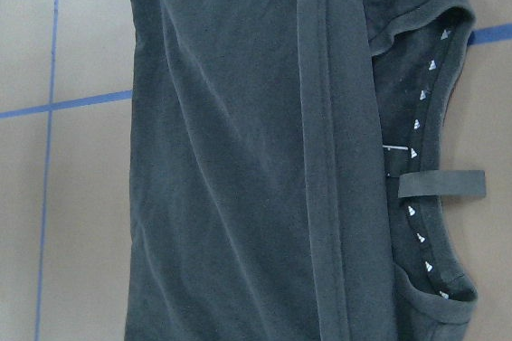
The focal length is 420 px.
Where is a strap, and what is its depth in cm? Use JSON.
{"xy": [427, 183], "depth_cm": 27.2}
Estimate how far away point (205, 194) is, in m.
0.39
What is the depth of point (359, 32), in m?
0.31
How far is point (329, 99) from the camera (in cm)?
30.3
